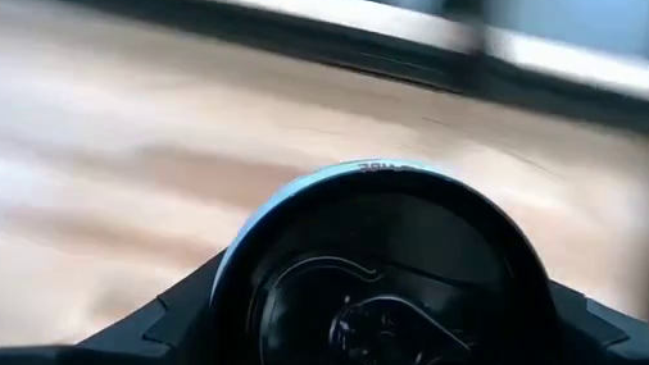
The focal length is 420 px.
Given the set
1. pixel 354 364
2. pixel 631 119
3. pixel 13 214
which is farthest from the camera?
pixel 13 214

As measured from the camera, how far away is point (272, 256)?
75 mm

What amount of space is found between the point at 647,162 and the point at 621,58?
0.065 m

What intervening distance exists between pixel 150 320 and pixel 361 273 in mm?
36

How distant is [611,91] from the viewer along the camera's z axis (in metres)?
0.235

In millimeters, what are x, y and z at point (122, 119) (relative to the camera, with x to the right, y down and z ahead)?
(-125, -39, 258)

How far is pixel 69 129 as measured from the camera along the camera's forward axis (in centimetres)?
25.9

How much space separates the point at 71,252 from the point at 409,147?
0.220m

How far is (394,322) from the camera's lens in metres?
0.073

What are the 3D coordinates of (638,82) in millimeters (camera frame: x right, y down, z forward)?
(181, -58, 237)

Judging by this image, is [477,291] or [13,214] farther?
[13,214]

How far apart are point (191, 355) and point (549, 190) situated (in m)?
0.243

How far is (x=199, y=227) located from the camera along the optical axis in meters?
0.256

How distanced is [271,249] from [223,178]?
0.189 metres

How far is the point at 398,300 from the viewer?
74 millimetres

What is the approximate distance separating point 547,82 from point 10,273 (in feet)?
1.132

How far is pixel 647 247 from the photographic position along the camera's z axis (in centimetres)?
24.6

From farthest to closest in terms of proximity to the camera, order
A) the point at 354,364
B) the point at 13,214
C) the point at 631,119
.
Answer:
the point at 13,214
the point at 631,119
the point at 354,364

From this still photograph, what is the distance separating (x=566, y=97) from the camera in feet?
0.779

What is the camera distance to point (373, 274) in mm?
74

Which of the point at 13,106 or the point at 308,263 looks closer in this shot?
the point at 308,263

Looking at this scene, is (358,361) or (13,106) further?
(13,106)

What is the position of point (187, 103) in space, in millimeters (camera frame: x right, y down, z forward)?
(-84, -49, 256)
